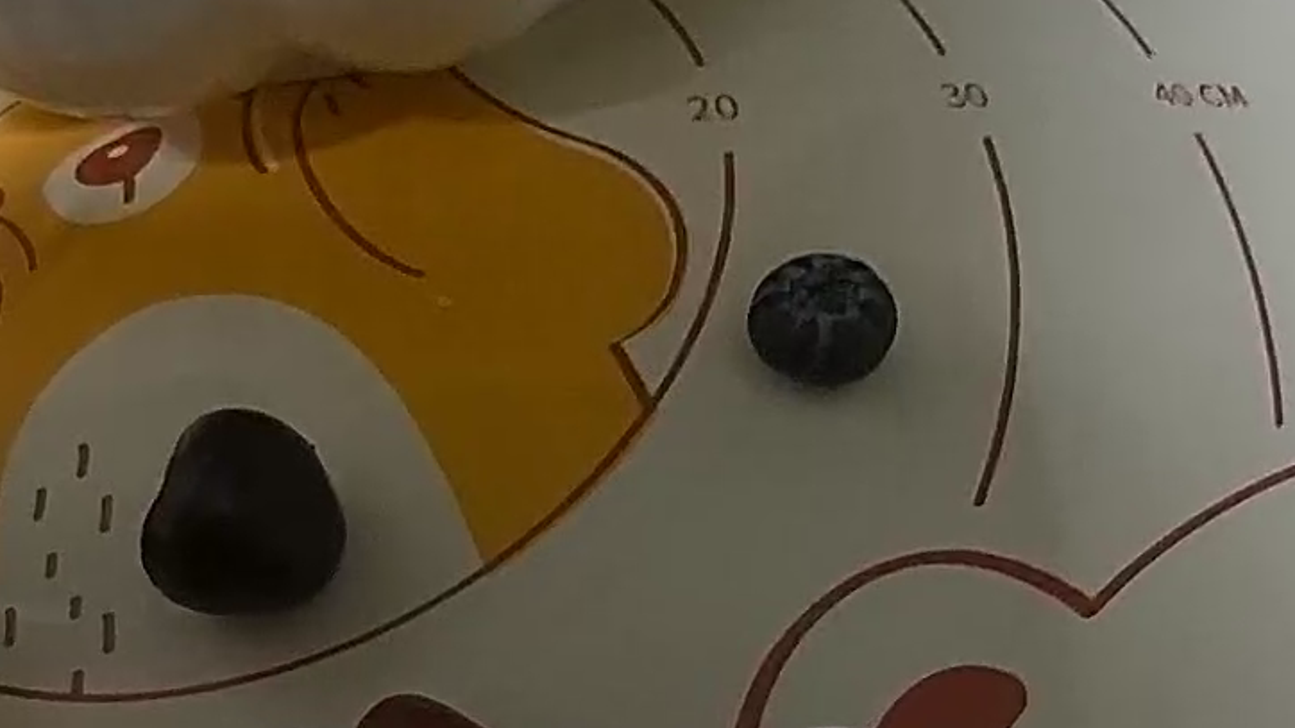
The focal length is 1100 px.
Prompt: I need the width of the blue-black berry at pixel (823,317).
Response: I'd estimate 0.021 m.

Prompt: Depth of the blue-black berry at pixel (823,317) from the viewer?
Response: Looks like 0.150 m.

